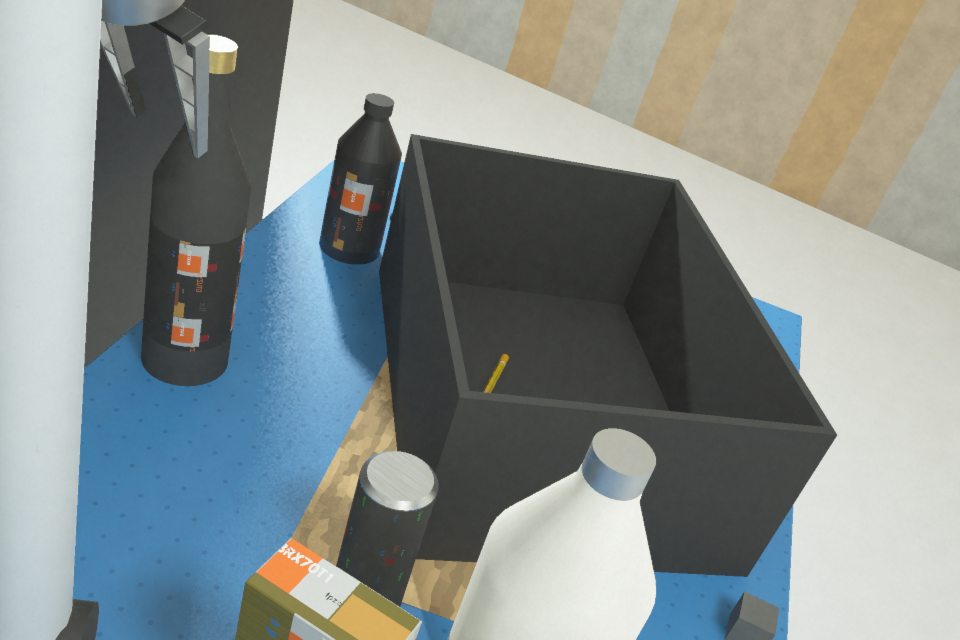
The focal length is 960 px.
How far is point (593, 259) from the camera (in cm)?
108.6
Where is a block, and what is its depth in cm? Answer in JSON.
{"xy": [752, 619], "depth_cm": 75.1}
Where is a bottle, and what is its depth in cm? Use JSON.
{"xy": [362, 185], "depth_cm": 100.5}
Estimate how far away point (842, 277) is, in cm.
297.9
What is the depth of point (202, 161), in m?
0.729
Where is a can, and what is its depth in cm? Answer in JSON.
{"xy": [388, 522], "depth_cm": 61.9}
